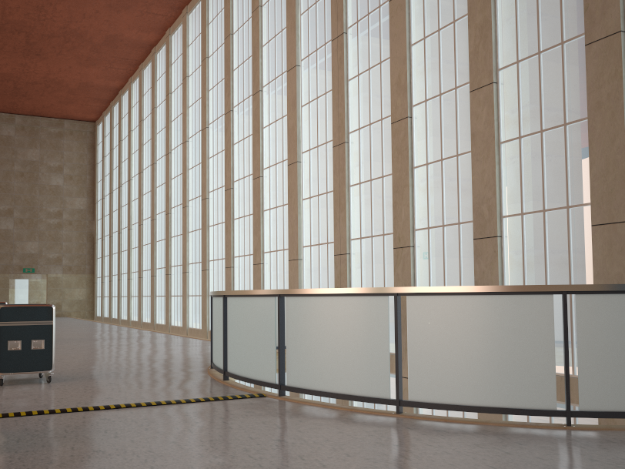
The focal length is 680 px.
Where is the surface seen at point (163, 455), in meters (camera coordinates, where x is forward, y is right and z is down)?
(7.04, -1.56, 2.32)

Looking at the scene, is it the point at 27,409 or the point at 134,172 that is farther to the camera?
the point at 134,172

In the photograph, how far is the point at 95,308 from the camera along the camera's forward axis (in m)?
58.9

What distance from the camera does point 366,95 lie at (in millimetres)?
20725

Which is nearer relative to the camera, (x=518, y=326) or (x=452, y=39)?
(x=518, y=326)

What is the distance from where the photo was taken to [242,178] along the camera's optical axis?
96.5 feet

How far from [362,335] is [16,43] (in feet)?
130

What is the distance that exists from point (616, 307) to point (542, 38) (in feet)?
26.3

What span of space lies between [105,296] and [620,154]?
161ft

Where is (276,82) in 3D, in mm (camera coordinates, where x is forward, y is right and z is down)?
(26583, -1396, -5904)

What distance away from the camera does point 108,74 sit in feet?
157

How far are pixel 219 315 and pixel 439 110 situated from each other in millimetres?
7995

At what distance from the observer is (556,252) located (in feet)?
46.2

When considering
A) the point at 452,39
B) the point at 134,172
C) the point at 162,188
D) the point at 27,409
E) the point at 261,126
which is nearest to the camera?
the point at 27,409

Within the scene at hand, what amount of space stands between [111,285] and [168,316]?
16.6 metres

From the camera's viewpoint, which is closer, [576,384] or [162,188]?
[576,384]

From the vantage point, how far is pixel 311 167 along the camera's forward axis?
23.8 meters

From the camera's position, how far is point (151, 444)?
756 cm

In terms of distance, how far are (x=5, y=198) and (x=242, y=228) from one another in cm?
3600

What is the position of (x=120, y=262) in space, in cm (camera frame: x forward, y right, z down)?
(5031, -1432, 207)

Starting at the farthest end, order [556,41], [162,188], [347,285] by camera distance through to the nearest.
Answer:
[162,188]
[347,285]
[556,41]

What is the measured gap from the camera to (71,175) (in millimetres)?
59549

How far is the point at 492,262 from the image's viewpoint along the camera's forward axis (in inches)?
610
